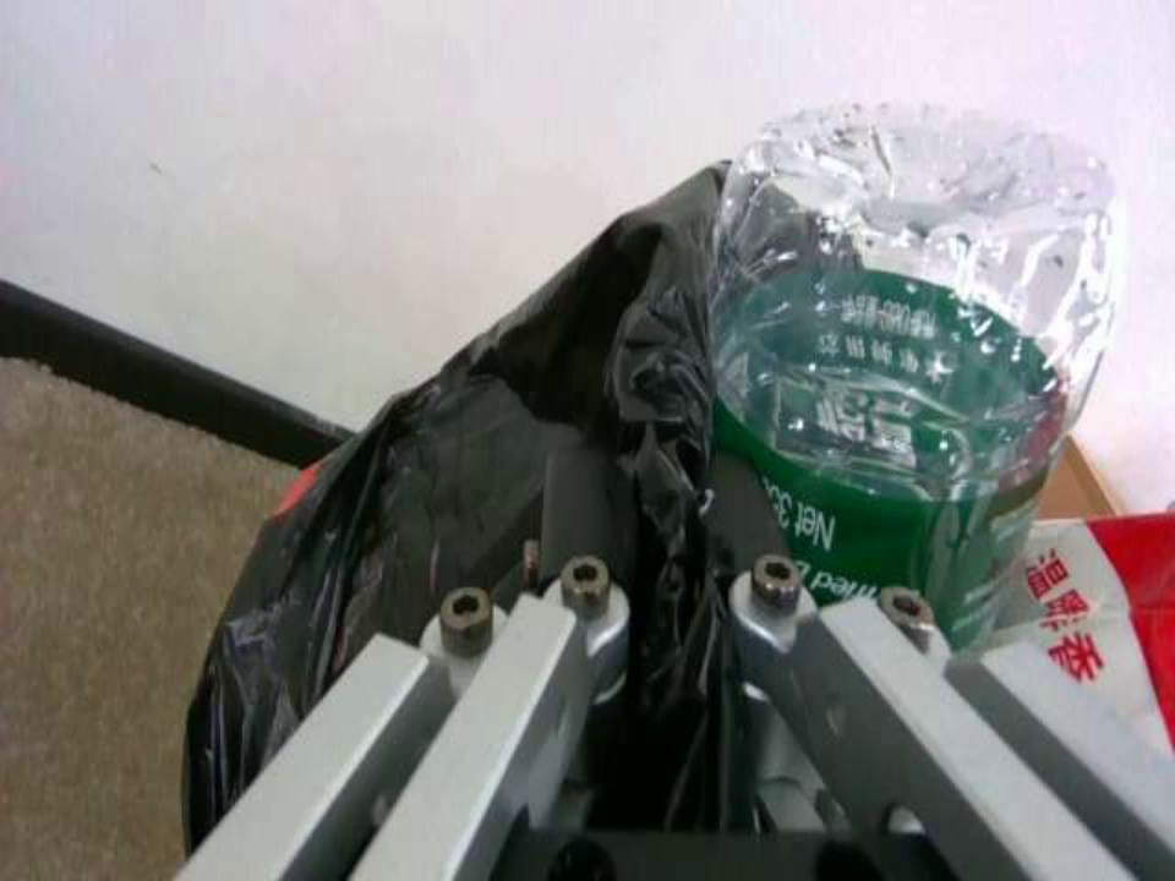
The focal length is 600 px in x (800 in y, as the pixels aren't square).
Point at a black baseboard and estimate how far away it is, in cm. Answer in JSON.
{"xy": [83, 350], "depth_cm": 42.6}
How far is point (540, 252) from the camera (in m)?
0.410
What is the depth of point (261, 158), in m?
0.350
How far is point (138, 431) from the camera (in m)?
0.455
